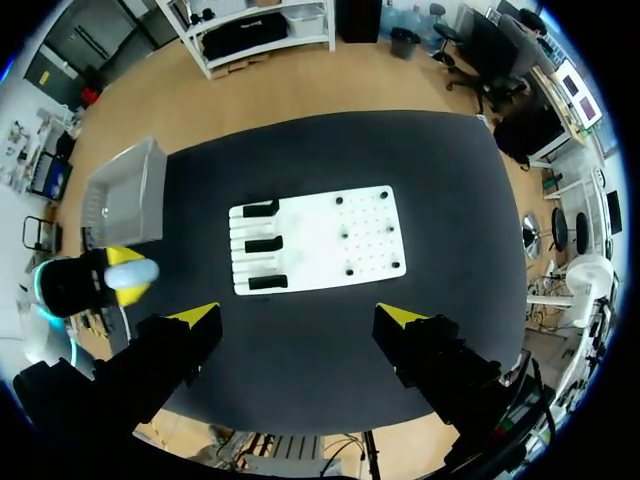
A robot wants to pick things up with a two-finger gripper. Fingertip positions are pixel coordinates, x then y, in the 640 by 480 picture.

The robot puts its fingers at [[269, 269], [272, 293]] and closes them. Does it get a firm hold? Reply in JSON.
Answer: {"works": true}

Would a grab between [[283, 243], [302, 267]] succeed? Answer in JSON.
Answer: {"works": false, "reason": "misses"}

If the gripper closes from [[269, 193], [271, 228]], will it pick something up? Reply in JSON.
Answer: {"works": true}

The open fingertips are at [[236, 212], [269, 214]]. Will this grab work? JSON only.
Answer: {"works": false, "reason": "finger_hits_object"}

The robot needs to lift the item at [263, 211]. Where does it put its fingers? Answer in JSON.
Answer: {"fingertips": [[263, 201], [264, 223]]}

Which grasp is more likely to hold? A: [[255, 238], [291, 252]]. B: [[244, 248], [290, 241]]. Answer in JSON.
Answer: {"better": "B", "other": "slips"}

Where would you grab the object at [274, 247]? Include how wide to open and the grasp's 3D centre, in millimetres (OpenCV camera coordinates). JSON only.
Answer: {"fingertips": [[265, 234], [268, 258]], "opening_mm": 42, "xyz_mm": [-66, 21, 350]}

